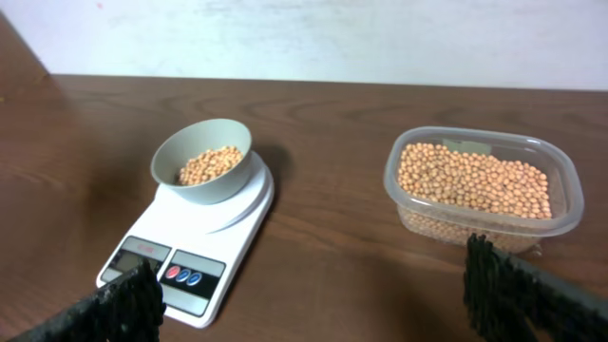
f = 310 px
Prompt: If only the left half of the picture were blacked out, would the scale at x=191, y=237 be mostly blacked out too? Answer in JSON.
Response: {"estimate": "yes"}

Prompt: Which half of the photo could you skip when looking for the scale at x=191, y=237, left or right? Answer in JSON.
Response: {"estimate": "right"}

